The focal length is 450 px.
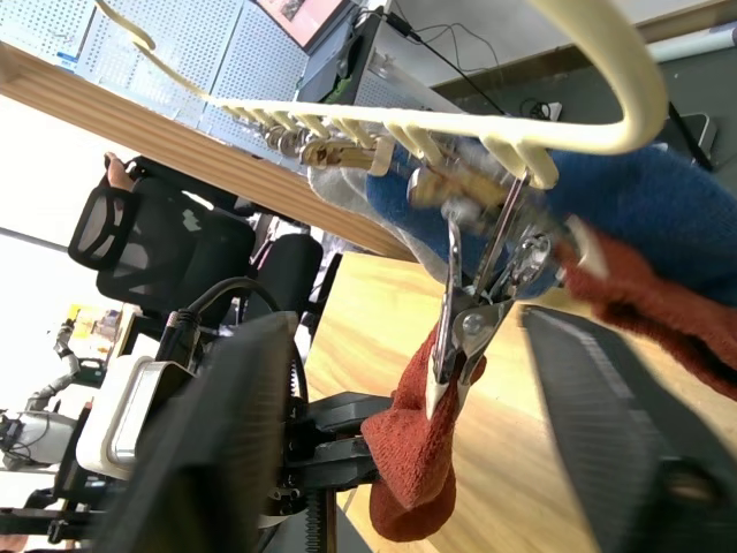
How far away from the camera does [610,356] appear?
7.5 cm

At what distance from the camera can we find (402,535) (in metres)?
0.15

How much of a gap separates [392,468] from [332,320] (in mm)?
630

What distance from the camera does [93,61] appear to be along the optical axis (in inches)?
54.52

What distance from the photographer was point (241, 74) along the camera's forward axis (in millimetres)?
1554

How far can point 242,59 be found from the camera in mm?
1536

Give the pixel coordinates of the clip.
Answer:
(455, 334)

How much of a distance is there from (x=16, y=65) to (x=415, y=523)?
0.42 meters

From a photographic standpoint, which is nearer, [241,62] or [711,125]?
[711,125]

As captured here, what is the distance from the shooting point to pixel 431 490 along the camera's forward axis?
0.358ft

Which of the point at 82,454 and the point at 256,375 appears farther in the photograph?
the point at 82,454

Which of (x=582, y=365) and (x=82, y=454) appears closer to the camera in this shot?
(x=582, y=365)

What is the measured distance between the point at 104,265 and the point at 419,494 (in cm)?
176.8

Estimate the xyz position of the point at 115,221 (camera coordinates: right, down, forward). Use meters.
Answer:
(-0.895, -0.187, 1.576)

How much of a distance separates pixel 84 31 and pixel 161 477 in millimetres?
1715

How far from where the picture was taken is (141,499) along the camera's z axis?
59 mm

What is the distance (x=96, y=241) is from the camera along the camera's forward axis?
156.1cm

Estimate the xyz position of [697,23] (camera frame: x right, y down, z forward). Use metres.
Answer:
(0.762, -0.582, 1.027)
